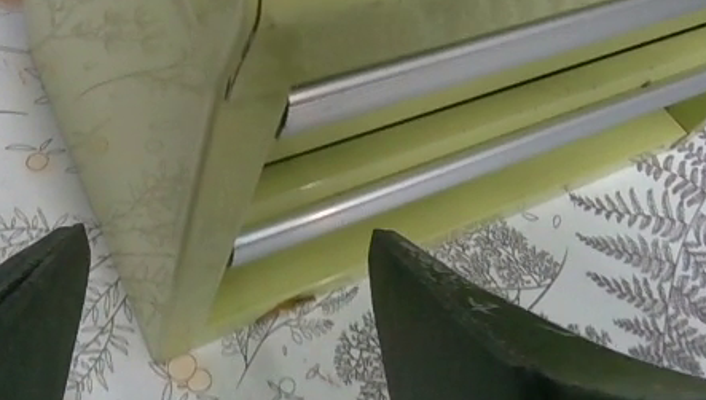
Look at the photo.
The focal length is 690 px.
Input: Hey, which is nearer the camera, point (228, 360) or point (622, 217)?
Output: point (228, 360)
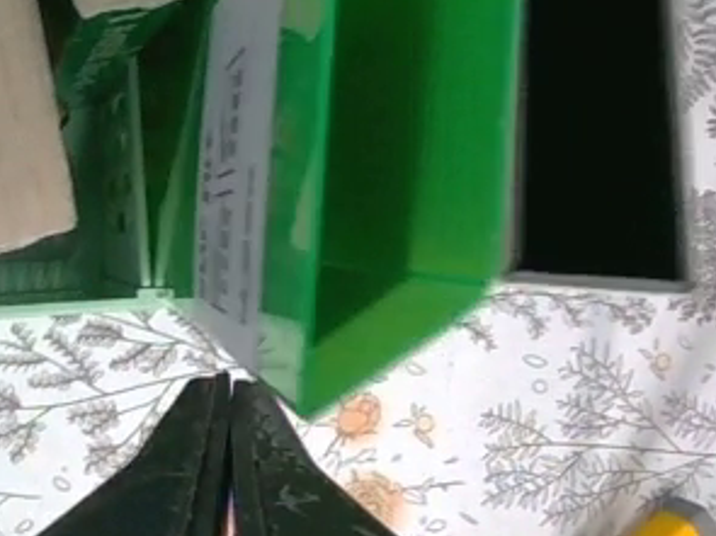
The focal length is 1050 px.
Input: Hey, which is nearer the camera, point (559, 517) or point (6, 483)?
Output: point (6, 483)
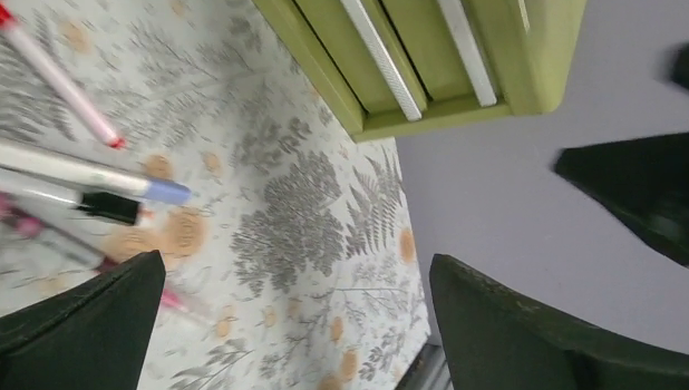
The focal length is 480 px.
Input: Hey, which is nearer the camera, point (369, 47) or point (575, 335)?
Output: point (575, 335)
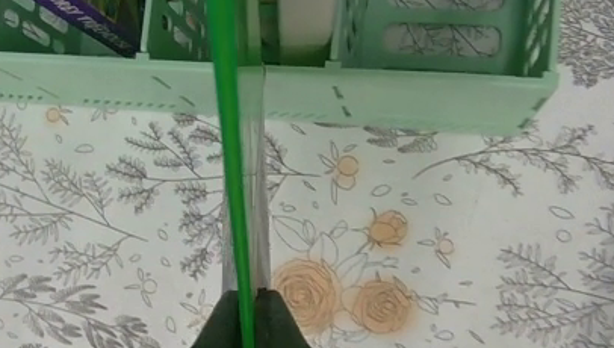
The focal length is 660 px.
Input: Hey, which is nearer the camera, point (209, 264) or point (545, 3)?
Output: point (545, 3)
